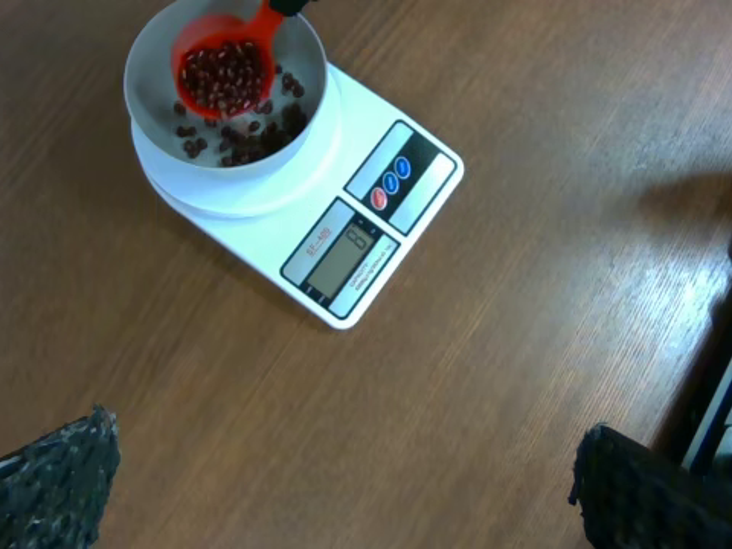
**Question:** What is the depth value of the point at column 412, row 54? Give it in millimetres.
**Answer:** About 393 millimetres.

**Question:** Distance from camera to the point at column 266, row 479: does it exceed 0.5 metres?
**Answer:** Nope.

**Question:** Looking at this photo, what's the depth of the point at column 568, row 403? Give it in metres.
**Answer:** About 0.344 metres.

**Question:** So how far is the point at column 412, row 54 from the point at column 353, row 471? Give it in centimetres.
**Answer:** About 31.6 centimetres.

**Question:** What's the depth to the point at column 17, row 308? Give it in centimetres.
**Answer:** About 34.0 centimetres.

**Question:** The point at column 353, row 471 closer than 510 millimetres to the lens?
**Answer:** Yep.

